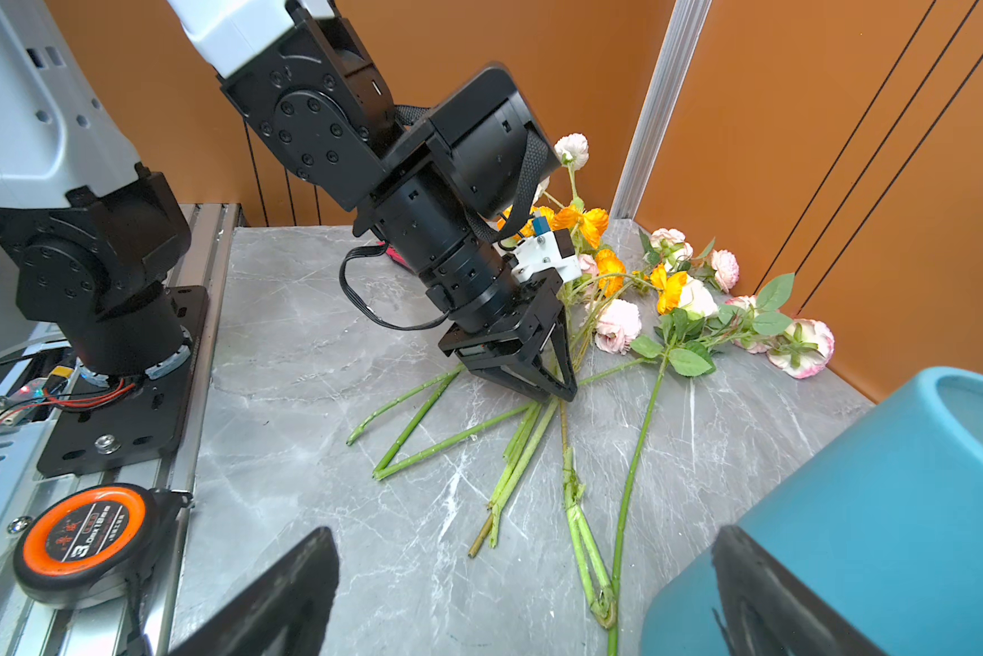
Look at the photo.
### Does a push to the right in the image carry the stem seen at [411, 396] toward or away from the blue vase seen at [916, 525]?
toward

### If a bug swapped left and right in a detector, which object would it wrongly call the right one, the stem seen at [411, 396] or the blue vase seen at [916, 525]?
the stem

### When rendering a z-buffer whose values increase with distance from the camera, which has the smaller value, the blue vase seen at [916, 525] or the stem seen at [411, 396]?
the blue vase

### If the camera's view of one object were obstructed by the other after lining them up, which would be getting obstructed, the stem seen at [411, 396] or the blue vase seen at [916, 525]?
the stem

